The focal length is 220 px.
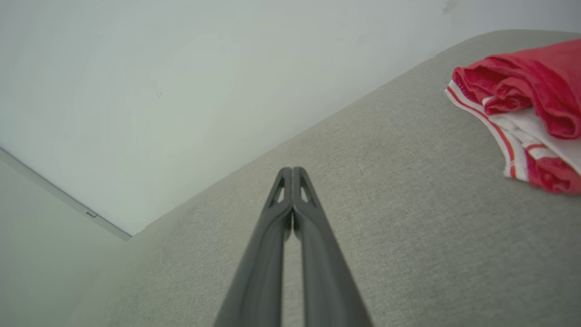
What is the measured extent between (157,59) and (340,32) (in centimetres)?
48.5

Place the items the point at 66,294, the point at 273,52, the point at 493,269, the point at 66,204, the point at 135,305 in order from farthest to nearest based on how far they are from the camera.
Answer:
1. the point at 66,204
2. the point at 66,294
3. the point at 273,52
4. the point at 135,305
5. the point at 493,269

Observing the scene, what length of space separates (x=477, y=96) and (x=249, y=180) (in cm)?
36.3

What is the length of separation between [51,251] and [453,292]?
119.0 cm

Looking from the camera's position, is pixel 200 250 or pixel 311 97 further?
pixel 311 97

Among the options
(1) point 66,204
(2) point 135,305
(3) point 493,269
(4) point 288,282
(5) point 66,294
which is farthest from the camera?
(1) point 66,204

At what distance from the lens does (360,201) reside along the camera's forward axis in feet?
0.774

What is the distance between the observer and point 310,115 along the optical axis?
650 mm

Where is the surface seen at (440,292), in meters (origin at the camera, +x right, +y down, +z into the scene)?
(0.106, 0.092, 0.148)

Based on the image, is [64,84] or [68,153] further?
[68,153]

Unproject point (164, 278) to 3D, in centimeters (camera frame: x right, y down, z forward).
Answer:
(-20.1, 19.1, 34.9)

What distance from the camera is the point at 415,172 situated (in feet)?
0.737

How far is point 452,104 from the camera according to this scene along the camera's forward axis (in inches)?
10.51

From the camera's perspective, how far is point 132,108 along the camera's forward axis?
2.195 ft

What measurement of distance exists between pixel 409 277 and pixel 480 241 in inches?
2.24

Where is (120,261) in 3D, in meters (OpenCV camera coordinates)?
(-0.437, 0.264, 0.555)

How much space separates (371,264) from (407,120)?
19.6 centimetres

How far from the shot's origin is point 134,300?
354 millimetres

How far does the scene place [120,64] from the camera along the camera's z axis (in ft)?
1.976

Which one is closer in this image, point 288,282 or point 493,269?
point 493,269

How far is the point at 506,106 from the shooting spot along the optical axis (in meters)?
0.185

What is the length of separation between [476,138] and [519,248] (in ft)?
0.372

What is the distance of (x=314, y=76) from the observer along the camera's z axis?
23.38 inches
